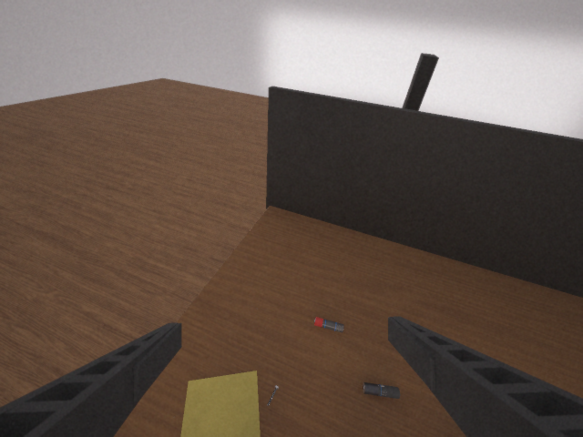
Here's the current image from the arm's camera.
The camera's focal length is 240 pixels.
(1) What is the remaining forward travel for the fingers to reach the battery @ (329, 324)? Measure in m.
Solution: 0.299 m.
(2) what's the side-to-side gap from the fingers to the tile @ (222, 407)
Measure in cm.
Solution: Close to 8.4 cm to the left.
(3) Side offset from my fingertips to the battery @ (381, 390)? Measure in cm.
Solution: 13.8 cm to the right, roughly.
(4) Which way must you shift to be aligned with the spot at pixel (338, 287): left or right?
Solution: Confirmed: right.
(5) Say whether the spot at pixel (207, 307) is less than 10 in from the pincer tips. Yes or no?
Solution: no
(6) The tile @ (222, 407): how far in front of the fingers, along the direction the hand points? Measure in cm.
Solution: Estimated 21.2 cm.
